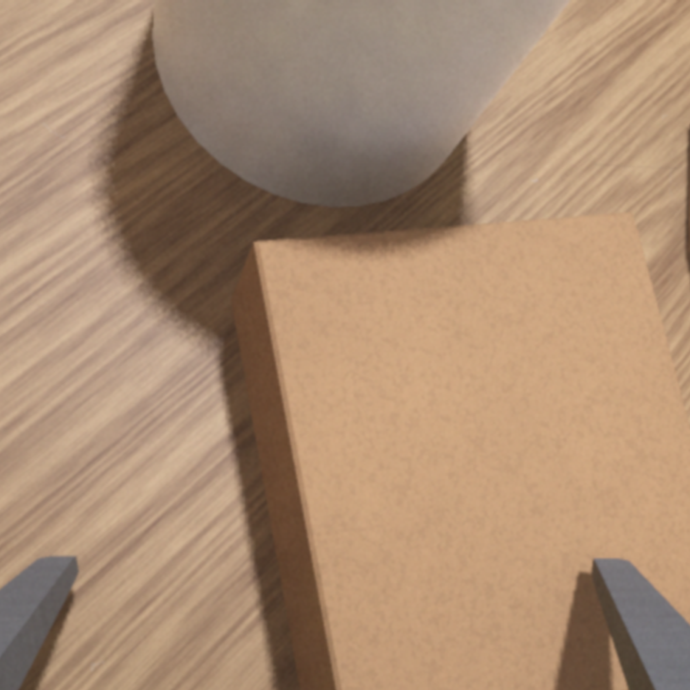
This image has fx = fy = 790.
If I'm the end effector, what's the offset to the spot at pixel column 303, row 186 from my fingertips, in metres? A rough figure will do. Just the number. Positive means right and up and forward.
[-0.01, +0.06, +0.06]
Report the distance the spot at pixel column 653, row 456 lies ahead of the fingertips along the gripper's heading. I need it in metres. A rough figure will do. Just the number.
0.02
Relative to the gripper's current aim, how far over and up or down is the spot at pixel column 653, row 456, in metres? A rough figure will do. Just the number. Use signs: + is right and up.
[+0.07, +0.01]
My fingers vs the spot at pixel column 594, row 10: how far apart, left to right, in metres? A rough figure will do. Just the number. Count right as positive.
+0.07
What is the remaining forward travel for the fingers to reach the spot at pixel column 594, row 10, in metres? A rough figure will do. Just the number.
0.14
